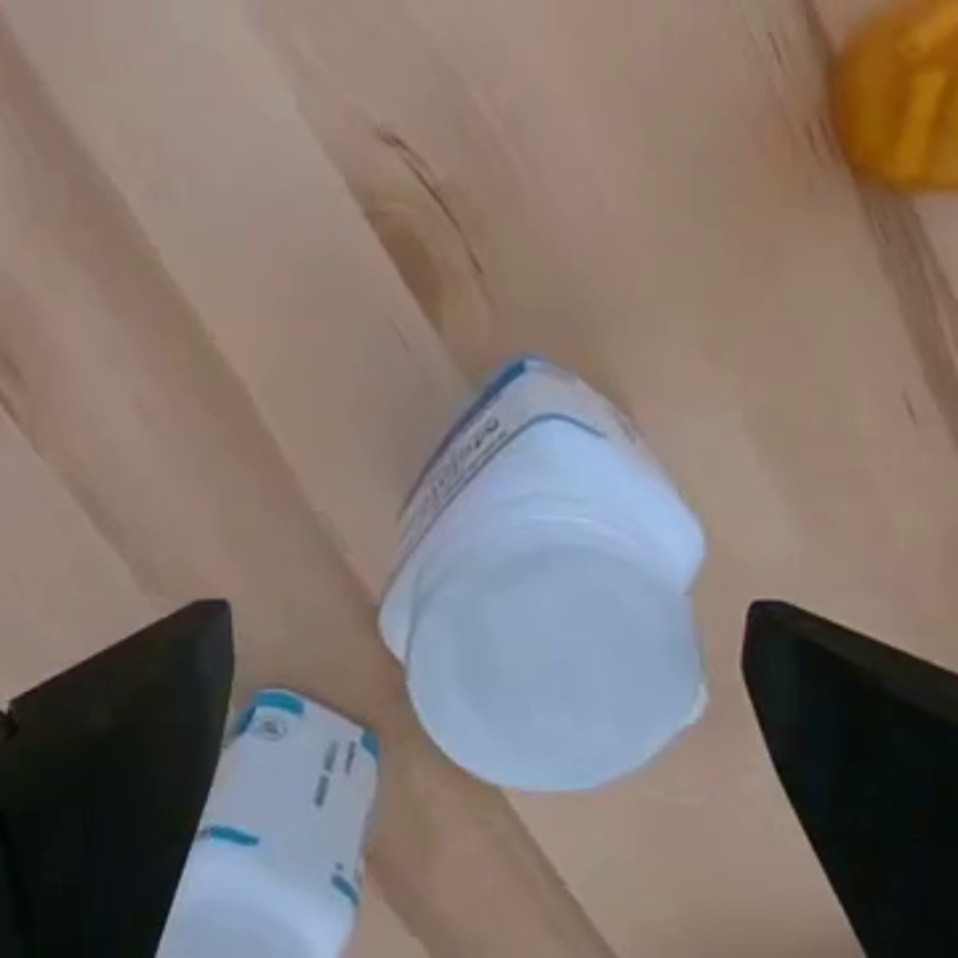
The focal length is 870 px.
1. Distance, please: fingertips to the white bottle @ [554, 626].
1.1 centimeters
